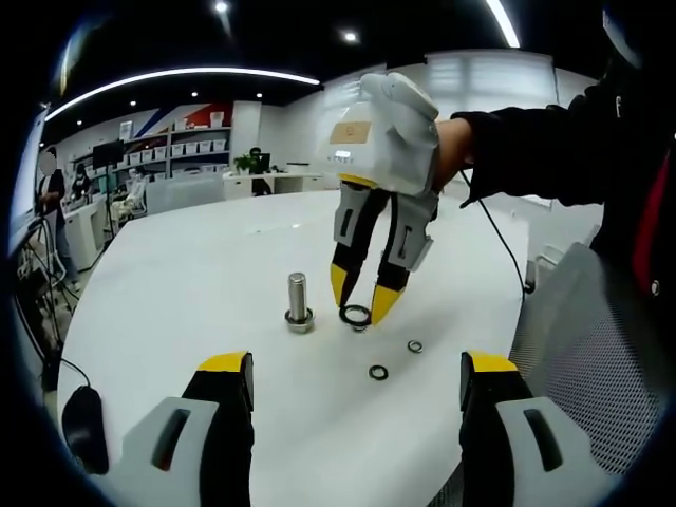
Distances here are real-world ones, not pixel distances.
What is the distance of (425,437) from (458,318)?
7.49 inches

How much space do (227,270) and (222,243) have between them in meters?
0.153

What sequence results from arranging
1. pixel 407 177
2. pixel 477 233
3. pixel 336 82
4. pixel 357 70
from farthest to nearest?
1. pixel 336 82
2. pixel 357 70
3. pixel 477 233
4. pixel 407 177

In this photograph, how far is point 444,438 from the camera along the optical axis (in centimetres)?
12.8

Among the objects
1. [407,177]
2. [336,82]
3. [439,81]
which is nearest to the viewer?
[407,177]

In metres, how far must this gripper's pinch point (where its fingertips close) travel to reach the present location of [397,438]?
0.090

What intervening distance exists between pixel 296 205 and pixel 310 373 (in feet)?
2.634

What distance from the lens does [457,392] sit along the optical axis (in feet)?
0.566

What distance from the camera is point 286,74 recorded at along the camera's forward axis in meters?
3.086

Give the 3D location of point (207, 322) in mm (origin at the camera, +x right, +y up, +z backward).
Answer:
(-176, -77, -226)

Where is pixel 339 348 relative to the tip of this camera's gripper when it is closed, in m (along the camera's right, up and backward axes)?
(-0.016, -0.035, -0.110)

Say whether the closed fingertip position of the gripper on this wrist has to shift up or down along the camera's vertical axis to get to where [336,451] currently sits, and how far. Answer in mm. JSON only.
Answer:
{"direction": "down", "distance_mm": 83}

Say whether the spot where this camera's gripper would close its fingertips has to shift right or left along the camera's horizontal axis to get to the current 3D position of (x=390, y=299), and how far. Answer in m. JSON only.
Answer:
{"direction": "right", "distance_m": 0.030}

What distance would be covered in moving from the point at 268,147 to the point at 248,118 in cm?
90.6

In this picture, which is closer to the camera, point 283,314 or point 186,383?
point 186,383

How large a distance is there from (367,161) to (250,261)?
34.9cm

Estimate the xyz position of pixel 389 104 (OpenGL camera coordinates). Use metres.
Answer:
(0.020, 0.082, -0.096)

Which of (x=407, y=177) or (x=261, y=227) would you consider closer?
(x=407, y=177)

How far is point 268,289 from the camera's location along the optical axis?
31.2 cm

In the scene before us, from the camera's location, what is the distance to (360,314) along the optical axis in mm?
281

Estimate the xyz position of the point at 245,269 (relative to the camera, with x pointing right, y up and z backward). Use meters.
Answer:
(-0.184, -0.018, -0.360)

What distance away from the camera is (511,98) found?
1.463m

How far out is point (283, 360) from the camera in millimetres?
200

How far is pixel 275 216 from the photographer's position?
28.11 inches

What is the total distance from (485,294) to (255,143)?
534.6 cm

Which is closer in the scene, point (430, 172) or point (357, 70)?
point (430, 172)

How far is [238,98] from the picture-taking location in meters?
3.511
